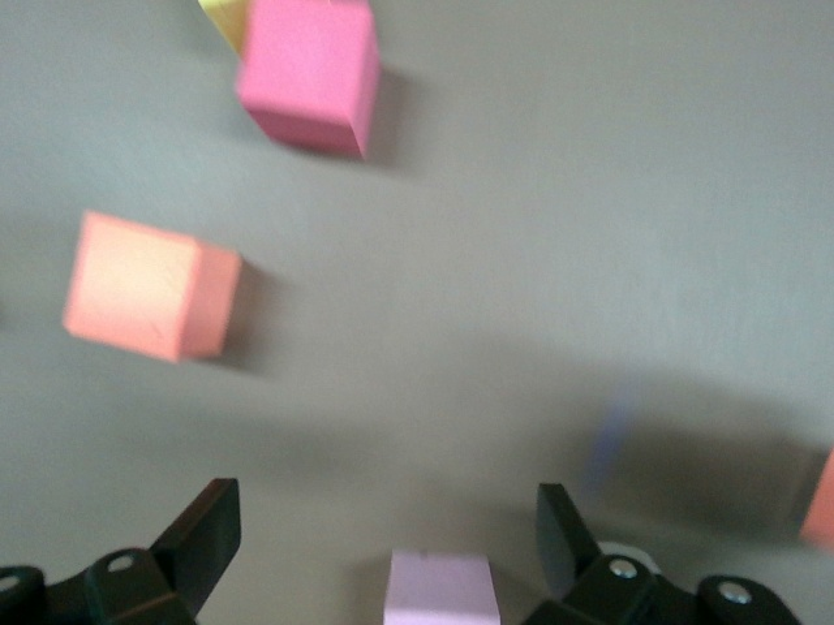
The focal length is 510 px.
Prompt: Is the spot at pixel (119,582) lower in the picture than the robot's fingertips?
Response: yes

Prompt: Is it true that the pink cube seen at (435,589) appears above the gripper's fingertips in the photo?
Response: no

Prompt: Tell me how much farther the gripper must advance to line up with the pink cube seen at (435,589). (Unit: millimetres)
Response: 100

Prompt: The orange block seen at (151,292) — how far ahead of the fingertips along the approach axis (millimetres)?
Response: 95

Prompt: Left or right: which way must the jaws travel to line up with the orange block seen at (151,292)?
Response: left

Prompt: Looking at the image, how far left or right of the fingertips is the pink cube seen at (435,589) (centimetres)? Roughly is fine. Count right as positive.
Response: 2

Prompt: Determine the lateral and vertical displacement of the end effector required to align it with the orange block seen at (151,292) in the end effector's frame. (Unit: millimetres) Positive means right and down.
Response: (-126, -67)

